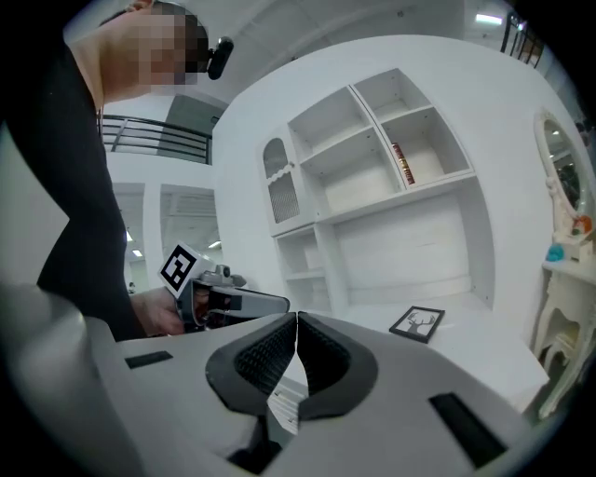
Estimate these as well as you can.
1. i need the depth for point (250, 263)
The camera is 141.9 cm from point (250, 263).
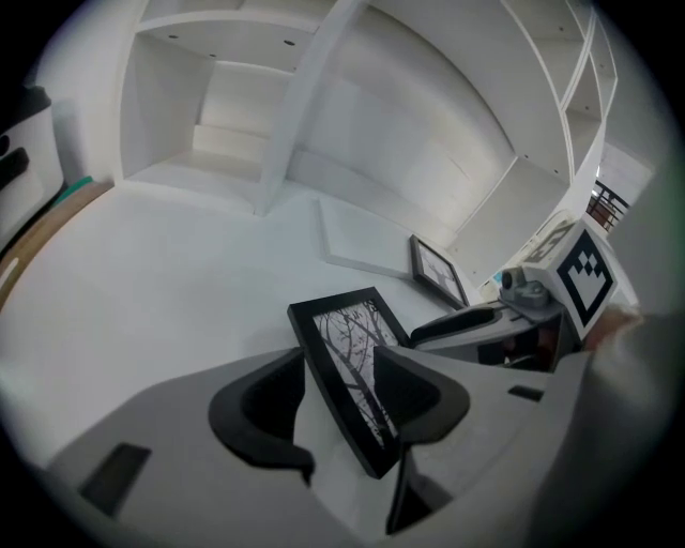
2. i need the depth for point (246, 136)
The camera is 29.3 cm from point (246, 136).
